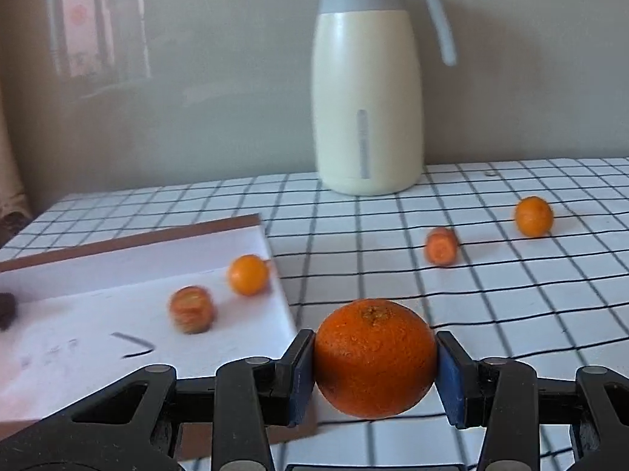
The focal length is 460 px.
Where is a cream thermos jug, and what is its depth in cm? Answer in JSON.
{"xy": [368, 102], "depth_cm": 49.1}
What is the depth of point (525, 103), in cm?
63.0
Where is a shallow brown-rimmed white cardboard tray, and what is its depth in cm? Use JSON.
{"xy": [91, 321], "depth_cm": 32.0}
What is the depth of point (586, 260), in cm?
38.7
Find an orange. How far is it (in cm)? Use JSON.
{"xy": [374, 359], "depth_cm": 12.5}
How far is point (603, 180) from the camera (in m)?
0.564
